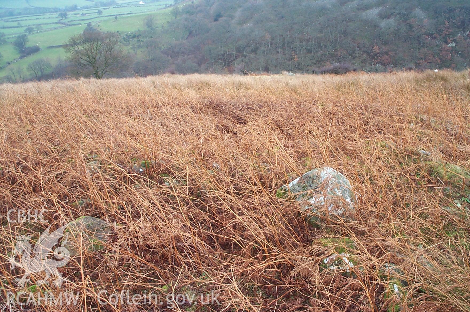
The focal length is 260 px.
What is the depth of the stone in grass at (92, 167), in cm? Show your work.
Edges: (86, 169), (100, 164)
Physical span ≈ 16.1 cm
Span in the image = sqrt((100 - 86)^2 + (169 - 164)^2) = 15 px
Depth = focal length * physical span / span in the image = 260 * 16.1 / 15 = 279.1 cm
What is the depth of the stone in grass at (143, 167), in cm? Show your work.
Edges: (132, 171), (155, 161)
Physical span ≈ 29.6 cm
Span in the image = sqrt((155 - 132)^2 + (171 - 161)^2) = 25 px
Depth = focal length * physical span / span in the image = 260 * 29.6 / 25 = 307.8 cm
